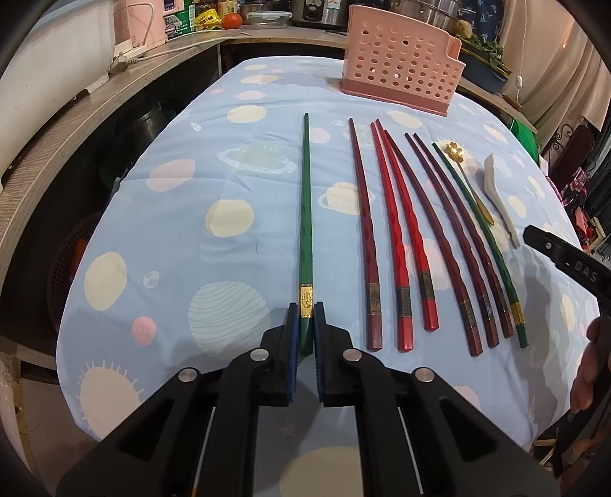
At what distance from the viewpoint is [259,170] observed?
18.5 cm

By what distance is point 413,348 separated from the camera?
0.12 m

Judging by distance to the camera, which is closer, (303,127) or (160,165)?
(160,165)

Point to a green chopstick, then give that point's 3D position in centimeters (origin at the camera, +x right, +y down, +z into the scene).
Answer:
(306, 213), at (0.0, -2.4, 16.3)

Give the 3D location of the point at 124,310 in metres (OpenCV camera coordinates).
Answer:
(-0.120, 0.041, 0.117)

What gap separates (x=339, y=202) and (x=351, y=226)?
23 millimetres

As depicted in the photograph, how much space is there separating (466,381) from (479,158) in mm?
278

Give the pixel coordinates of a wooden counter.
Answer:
(76,126)

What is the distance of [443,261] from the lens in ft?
0.51

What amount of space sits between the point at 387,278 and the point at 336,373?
8.9 cm

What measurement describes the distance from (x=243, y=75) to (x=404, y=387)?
1.511 feet

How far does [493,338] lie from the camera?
118 mm

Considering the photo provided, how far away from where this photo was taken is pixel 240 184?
17.6 cm

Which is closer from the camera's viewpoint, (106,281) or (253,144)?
(106,281)

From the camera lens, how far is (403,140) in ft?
0.76

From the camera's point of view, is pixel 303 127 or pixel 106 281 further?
pixel 303 127

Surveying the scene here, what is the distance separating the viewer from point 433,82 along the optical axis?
251 mm

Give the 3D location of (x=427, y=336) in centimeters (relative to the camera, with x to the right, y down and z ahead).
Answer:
(7.6, 5.5, 12.6)

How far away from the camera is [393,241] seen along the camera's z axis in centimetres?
15.7
